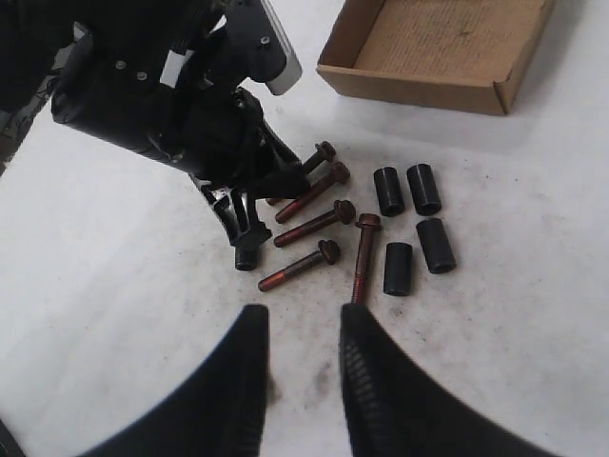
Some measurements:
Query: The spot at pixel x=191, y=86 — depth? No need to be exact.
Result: Approx. 27 centimeters
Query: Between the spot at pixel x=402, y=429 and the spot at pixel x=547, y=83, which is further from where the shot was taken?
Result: The spot at pixel x=547, y=83
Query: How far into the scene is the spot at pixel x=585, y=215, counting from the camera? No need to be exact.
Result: Approx. 28 centimeters
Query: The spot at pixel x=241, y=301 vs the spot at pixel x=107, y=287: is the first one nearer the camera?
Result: Yes
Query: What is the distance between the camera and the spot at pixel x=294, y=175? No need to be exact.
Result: Approx. 36 centimeters
